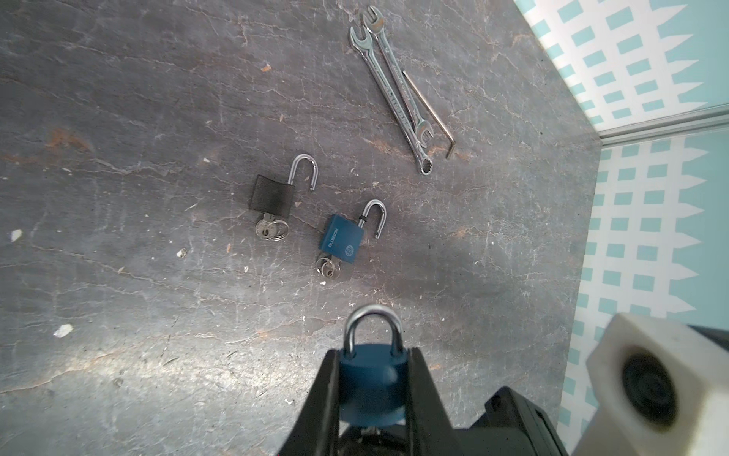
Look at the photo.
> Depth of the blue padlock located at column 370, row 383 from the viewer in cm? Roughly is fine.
8
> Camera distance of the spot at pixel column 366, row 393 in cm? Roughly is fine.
7
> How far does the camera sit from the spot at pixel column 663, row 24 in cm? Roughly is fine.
42
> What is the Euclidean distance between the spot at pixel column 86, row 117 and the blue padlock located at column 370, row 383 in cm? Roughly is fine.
23
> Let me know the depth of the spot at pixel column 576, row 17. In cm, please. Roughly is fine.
45
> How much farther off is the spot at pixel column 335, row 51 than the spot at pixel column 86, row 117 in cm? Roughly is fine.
9
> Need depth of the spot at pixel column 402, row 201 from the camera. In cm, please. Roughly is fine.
30
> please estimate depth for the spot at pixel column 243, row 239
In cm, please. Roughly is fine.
21
